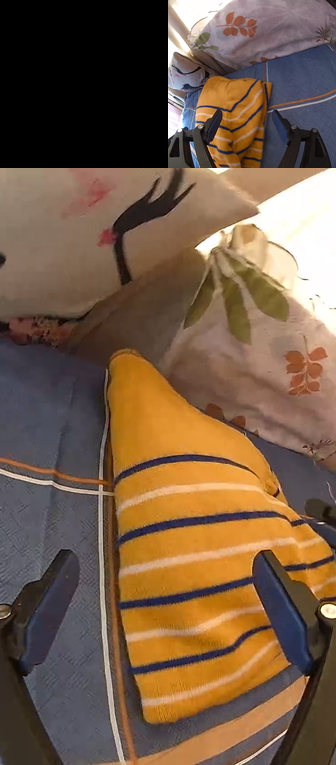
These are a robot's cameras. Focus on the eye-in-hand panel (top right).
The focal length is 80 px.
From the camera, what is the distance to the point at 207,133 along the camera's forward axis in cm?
5.7

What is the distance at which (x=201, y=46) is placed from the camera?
196 mm

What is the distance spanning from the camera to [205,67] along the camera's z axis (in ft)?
1.02

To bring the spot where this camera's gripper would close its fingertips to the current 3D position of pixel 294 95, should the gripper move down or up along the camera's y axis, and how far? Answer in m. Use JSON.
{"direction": "up", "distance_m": 0.023}

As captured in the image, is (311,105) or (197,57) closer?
(311,105)

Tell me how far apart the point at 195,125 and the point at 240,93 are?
31.5cm

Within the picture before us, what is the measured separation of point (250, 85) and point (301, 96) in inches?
4.32

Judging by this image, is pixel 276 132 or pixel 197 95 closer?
pixel 276 132

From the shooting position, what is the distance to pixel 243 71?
269 mm

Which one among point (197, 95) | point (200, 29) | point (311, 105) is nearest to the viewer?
point (311, 105)

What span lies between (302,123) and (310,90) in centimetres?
6.3

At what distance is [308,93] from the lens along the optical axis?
12.3 centimetres

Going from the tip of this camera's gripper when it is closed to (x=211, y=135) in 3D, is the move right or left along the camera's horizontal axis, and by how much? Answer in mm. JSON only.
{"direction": "left", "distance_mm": 35}

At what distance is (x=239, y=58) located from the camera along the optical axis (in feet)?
0.81

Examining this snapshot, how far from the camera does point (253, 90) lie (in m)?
0.16

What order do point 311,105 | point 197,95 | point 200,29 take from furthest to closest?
point 197,95 → point 200,29 → point 311,105

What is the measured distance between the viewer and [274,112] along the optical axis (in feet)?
0.32

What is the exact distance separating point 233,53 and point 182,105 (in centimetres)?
168.2

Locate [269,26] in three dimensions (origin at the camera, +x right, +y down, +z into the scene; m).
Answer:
(0.039, -0.123, 0.132)

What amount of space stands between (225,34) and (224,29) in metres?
0.01

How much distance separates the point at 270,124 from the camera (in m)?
0.13

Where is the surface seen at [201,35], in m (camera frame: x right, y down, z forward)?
(-0.137, -0.139, 0.157)

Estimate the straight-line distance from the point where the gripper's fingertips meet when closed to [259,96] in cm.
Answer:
3.9

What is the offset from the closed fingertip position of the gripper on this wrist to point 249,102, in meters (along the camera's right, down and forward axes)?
(0.002, -0.008, 0.025)

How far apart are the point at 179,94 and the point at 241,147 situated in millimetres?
734

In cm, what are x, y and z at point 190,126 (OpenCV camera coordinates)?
(-33.0, 22.5, 28.4)
